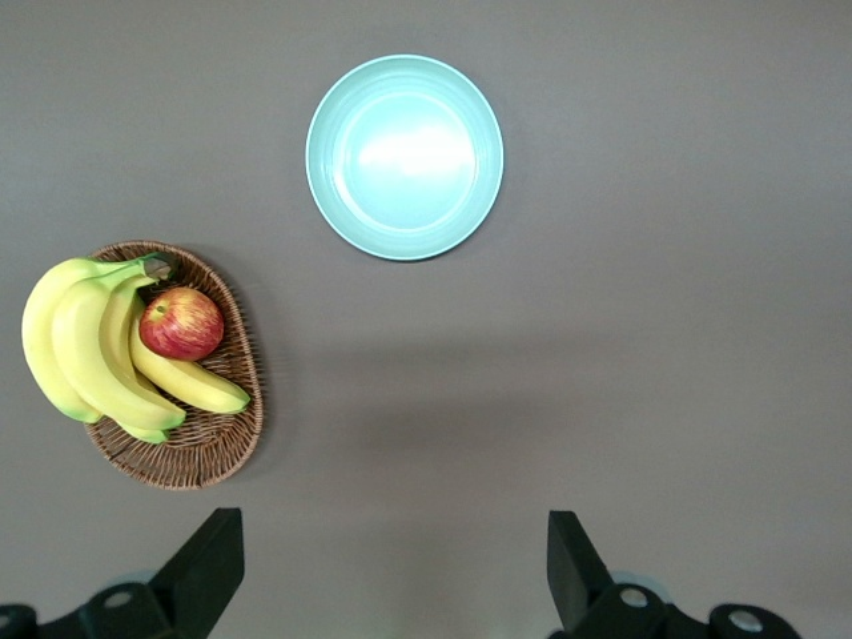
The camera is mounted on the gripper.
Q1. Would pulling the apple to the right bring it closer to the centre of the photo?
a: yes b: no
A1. a

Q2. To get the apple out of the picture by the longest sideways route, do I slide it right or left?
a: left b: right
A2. b

